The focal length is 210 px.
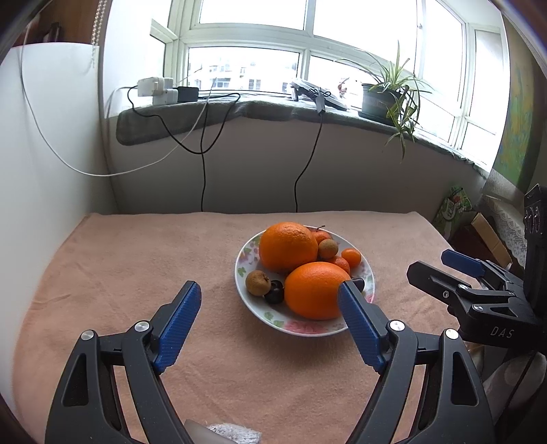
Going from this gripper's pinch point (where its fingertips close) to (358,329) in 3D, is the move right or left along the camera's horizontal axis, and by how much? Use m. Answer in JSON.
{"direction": "right", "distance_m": 0.041}

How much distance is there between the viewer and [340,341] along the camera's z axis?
0.660 feet

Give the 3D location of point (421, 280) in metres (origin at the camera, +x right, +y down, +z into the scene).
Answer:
(0.111, 0.039, 0.120)

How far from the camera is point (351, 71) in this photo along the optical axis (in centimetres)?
98.2

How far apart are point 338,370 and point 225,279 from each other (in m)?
0.180

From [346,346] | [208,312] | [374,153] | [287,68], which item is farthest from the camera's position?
[287,68]

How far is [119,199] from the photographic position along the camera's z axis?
1.553 feet

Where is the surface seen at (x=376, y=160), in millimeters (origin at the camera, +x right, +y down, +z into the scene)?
(303, -189, 517)

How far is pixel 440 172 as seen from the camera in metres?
0.578

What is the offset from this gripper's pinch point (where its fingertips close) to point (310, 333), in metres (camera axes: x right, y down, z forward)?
(0.042, 0.071, 0.055)

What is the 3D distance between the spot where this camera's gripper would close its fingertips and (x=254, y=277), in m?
0.090

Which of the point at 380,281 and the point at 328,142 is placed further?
the point at 328,142

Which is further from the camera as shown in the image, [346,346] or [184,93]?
[184,93]

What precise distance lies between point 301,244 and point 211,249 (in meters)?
0.146

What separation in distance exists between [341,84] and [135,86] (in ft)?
3.541

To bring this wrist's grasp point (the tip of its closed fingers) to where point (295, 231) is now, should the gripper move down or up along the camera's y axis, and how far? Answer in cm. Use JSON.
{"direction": "up", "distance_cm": 2.9}

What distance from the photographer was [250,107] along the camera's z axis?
0.401 m

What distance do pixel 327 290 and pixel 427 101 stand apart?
188.7cm

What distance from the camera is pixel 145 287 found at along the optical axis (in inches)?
9.30

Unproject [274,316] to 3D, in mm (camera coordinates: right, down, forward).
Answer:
(5, 95, 206)

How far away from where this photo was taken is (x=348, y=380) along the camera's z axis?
16.2 centimetres

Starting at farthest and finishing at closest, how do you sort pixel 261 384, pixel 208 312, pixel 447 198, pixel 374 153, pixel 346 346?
pixel 447 198
pixel 374 153
pixel 208 312
pixel 346 346
pixel 261 384

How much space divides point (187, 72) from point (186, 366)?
129.5cm

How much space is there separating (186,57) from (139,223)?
1.073m

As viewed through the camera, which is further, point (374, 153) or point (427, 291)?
point (374, 153)

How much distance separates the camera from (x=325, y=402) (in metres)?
0.145

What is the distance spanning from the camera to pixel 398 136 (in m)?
0.482
